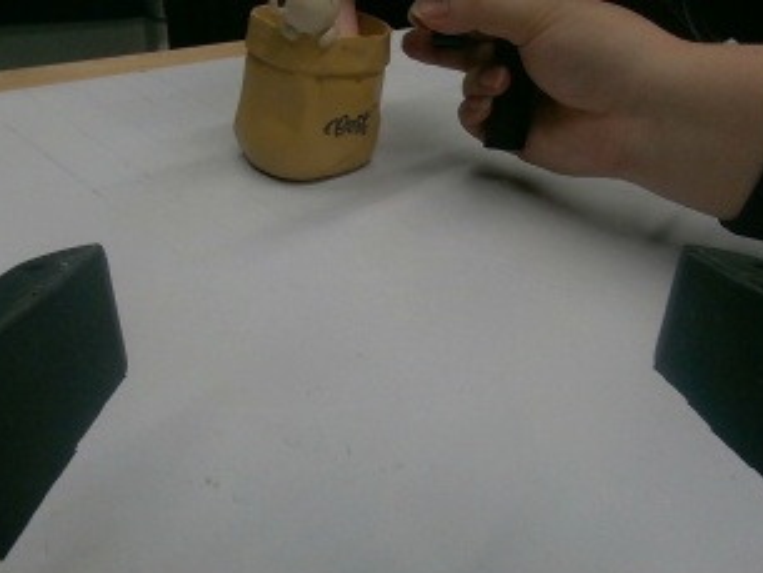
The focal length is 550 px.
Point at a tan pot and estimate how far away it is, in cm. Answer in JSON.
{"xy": [308, 106], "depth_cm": 27.8}
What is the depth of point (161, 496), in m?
0.152
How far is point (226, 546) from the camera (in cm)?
14.3
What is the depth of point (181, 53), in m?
0.509
